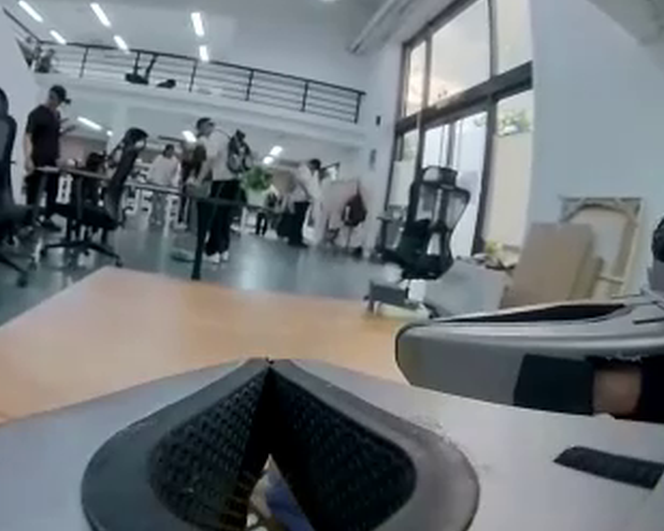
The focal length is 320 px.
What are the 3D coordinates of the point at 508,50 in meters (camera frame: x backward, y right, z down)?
(-3.480, 2.392, -2.590)

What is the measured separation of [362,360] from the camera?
68.7cm

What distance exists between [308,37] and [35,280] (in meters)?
6.584

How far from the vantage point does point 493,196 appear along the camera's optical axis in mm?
3911

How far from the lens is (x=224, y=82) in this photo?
18.285 ft

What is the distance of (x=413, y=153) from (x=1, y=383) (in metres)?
5.911

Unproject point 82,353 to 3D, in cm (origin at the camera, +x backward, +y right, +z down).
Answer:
(-42.6, -38.4, 15.9)

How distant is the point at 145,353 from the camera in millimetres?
496

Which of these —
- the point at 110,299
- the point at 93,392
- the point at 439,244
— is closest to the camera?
the point at 93,392

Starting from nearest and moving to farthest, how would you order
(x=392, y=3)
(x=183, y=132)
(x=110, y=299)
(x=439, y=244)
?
(x=110, y=299)
(x=439, y=244)
(x=392, y=3)
(x=183, y=132)

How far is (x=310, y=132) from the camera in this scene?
19.910ft

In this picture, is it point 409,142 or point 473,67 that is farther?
point 409,142

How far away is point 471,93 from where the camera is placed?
160.19 inches

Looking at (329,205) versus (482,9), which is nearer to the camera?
(482,9)

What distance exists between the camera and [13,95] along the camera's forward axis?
2.582m

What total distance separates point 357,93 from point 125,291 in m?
6.733

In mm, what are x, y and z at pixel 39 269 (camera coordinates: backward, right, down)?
(-1755, -2037, 125)

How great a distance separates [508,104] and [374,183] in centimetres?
287.0

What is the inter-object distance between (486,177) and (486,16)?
7.791ft

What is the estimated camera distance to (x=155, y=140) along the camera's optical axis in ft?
17.971

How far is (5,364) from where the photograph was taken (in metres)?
0.318

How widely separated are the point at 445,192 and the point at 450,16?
4174 mm

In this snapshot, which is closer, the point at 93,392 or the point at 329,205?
the point at 93,392
